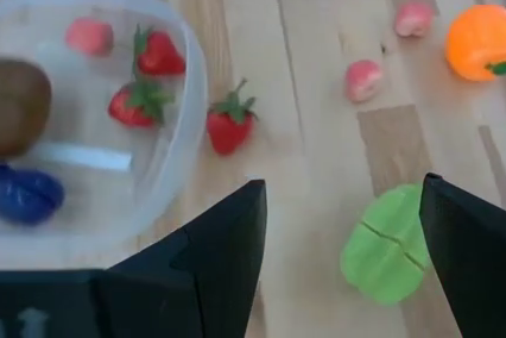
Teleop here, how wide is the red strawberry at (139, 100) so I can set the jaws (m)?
approx. 0.034m
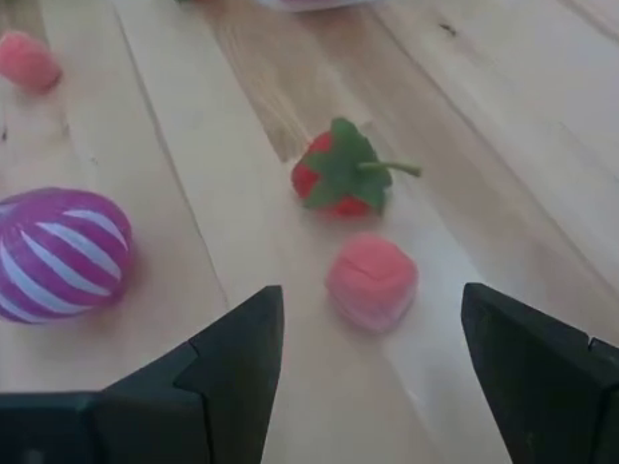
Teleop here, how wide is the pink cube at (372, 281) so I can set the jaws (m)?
approx. 0.028m
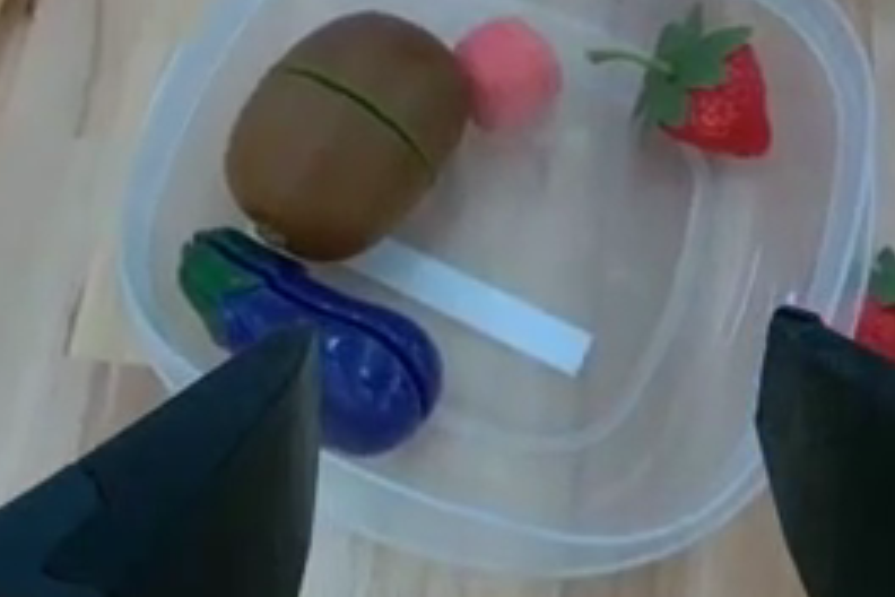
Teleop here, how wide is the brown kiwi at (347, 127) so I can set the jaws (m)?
approx. 0.065m
